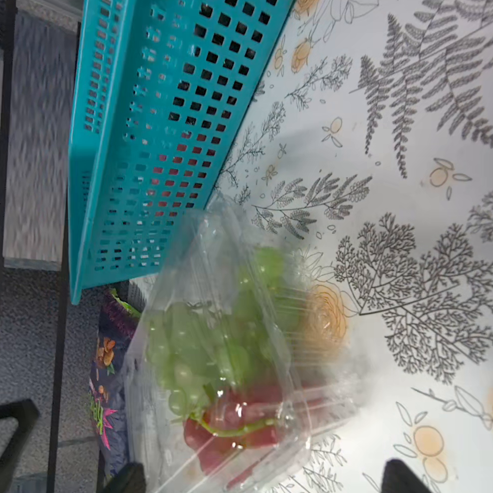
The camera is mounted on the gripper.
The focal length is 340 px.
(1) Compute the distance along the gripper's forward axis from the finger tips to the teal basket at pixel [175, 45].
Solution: Approx. 188 mm.
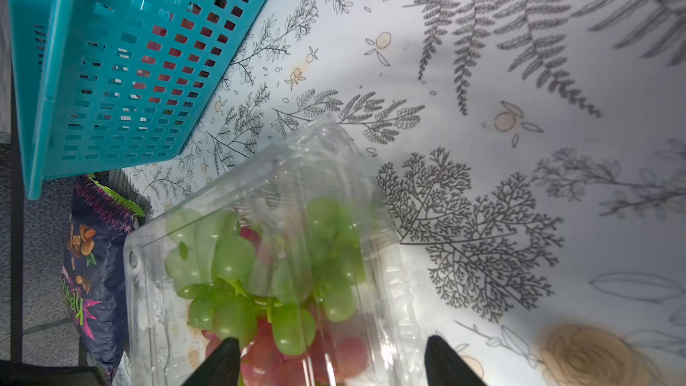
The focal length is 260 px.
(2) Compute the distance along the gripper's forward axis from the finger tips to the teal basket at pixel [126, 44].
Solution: Approx. 116 mm.
